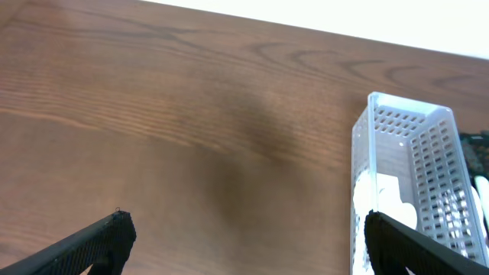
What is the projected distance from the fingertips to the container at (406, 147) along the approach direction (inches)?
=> Approximately 12.5 inches
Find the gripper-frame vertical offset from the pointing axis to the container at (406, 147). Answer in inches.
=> Down by 5.4 inches
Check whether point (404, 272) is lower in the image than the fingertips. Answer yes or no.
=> Yes
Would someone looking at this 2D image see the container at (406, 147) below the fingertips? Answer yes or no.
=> No
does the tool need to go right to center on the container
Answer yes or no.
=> Yes
